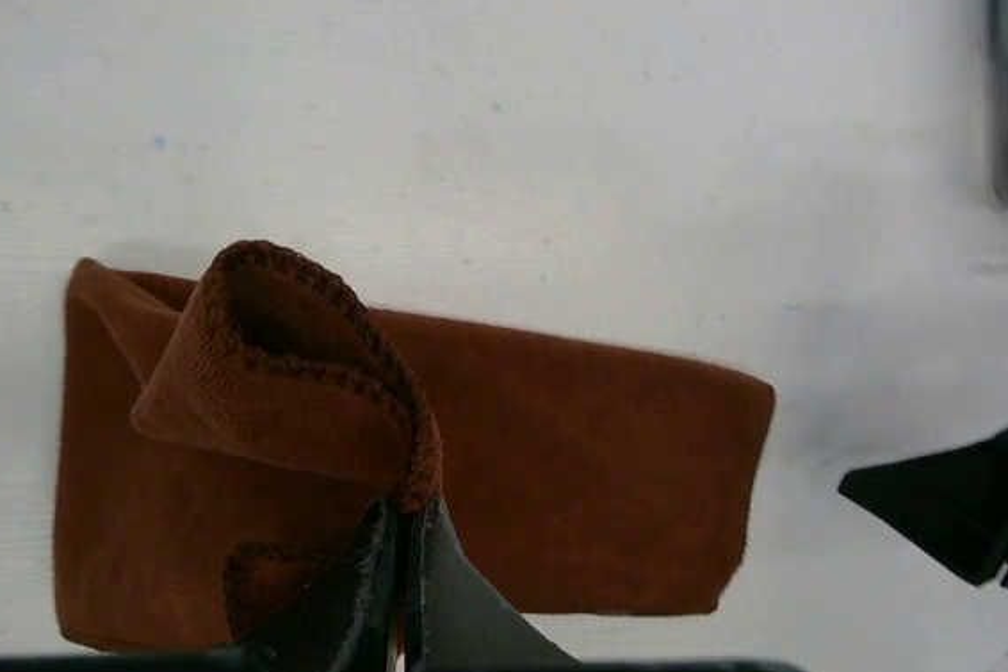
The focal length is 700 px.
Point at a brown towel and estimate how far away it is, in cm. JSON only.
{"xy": [248, 403], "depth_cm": 14.9}
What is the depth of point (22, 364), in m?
0.296
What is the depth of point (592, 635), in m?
0.386
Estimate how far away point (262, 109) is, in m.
0.313
